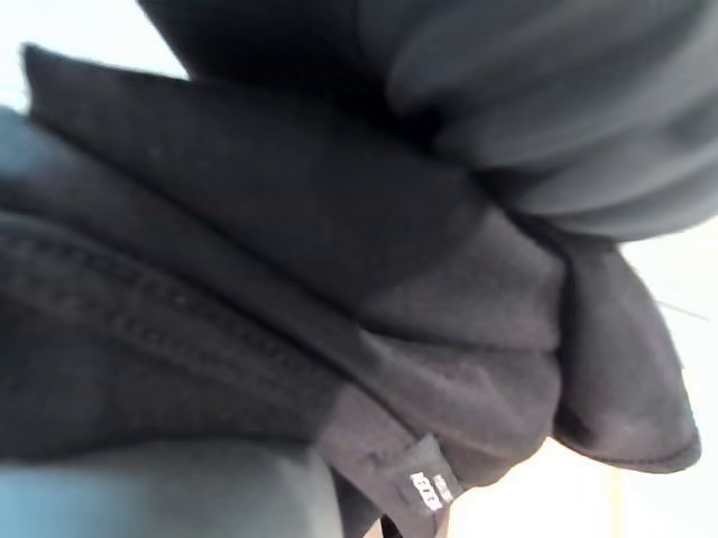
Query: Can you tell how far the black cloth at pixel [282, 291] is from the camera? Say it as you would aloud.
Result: Seven centimetres.
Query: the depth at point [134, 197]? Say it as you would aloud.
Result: Six centimetres.
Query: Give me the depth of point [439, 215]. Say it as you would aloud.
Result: Seven centimetres.
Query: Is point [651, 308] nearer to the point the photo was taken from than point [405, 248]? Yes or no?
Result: No.
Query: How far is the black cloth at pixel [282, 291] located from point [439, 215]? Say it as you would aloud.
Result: Four centimetres.
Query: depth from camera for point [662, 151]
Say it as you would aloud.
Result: Seven centimetres.
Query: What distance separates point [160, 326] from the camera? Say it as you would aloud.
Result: Six centimetres.
